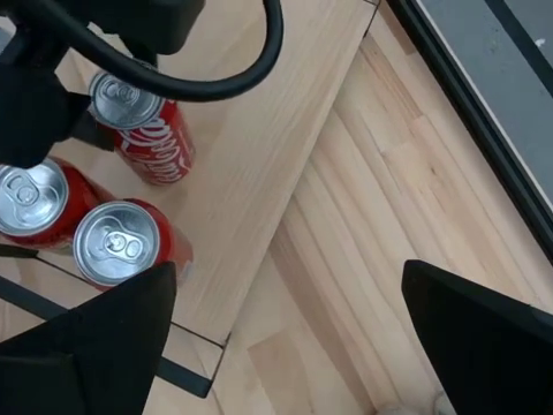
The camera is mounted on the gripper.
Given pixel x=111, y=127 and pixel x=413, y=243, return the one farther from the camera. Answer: pixel x=413, y=243
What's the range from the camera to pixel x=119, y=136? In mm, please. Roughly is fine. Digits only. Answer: 257
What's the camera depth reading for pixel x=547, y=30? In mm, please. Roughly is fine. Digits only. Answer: 1506
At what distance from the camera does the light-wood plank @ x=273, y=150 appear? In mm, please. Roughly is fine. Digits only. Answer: 385
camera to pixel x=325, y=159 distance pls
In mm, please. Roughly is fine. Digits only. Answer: 433
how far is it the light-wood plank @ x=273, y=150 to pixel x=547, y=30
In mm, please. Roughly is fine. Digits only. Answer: 1668
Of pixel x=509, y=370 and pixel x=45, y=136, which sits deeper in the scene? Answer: pixel x=45, y=136
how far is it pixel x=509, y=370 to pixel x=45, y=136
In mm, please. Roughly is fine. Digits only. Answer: 196
